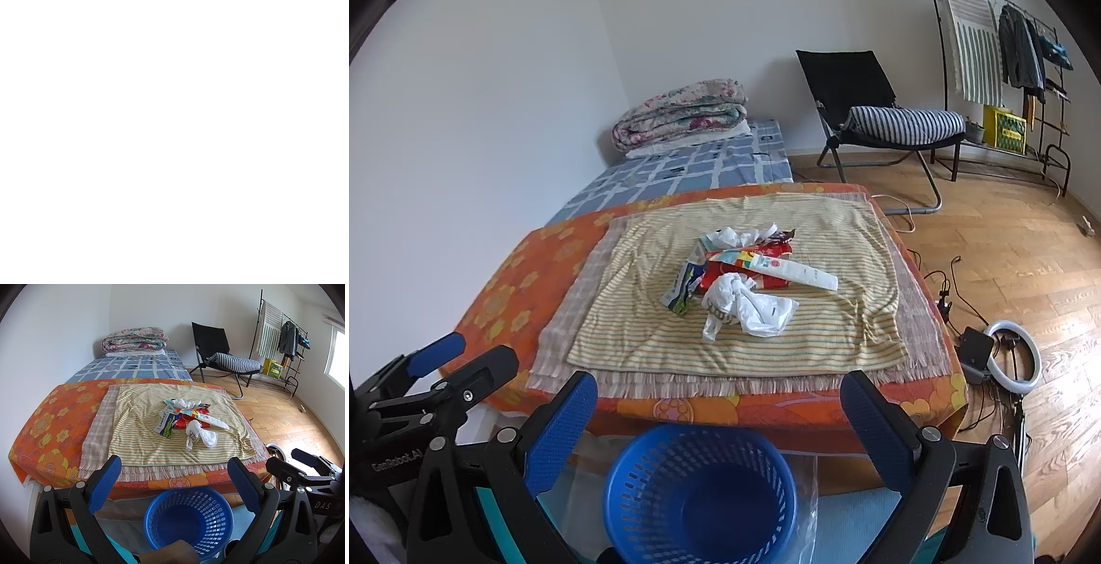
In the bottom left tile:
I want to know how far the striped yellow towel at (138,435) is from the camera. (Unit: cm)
41.5

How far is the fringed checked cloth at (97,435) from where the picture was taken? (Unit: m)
0.392

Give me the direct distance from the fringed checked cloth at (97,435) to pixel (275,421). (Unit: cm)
158.5

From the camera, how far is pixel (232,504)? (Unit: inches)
20.7

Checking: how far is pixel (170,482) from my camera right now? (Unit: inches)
12.5

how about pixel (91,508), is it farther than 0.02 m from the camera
yes

